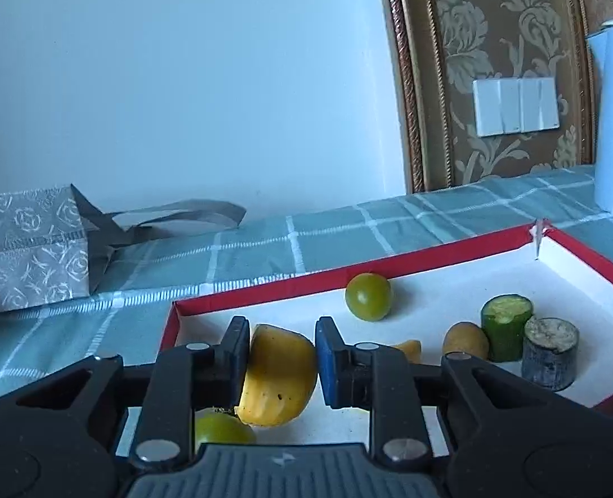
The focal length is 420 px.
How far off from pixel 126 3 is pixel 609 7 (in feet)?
3.089

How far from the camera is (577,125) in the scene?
0.630 m

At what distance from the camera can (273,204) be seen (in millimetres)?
689

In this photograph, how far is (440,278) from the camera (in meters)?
0.324

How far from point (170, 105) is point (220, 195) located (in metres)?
0.168

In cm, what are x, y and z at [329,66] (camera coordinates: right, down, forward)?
(3.8, -28.2, 61.1)

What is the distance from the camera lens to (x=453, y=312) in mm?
291

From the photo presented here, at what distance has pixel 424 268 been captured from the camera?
327 mm

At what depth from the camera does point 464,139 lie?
611mm

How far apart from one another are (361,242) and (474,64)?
1.207 feet

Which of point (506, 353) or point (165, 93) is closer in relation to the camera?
point (506, 353)

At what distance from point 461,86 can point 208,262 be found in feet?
1.484

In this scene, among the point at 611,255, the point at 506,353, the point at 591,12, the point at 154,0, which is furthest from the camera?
the point at 591,12

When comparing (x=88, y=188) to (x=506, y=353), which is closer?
(x=506, y=353)

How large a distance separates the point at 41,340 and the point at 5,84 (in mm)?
518

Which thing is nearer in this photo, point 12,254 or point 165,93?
point 12,254

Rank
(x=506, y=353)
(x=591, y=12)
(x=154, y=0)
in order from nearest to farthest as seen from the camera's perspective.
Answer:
(x=506, y=353) → (x=154, y=0) → (x=591, y=12)

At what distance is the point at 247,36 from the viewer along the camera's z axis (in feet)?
1.916

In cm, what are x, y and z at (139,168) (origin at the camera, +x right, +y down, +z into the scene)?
(-27.2, -13.0, 64.1)

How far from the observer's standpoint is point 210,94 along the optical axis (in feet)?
2.007

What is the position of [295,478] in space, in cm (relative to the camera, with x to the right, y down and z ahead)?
(-0.1, 3.4, 5.6)

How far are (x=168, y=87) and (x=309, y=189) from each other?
0.281m

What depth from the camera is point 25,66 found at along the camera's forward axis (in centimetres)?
54.9
